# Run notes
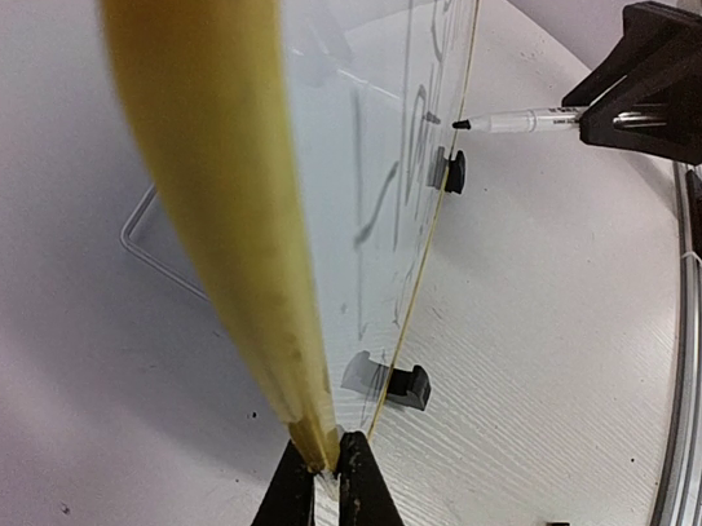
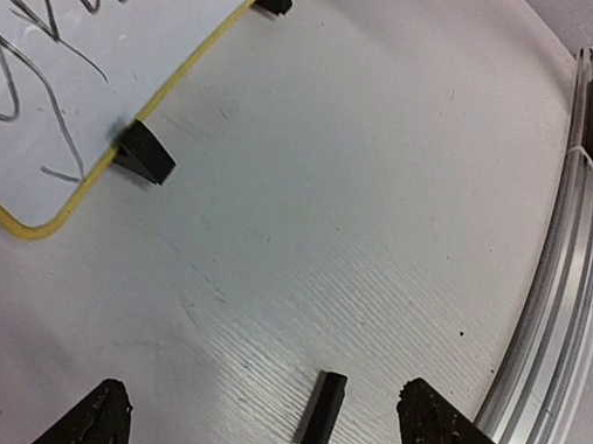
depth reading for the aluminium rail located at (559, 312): 25.3cm
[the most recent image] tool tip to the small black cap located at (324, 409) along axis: 5.3cm
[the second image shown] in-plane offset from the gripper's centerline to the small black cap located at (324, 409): right 2.7cm, then down 8.4cm
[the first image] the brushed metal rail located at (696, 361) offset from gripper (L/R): right 35.4cm
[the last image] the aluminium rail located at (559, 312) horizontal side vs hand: right
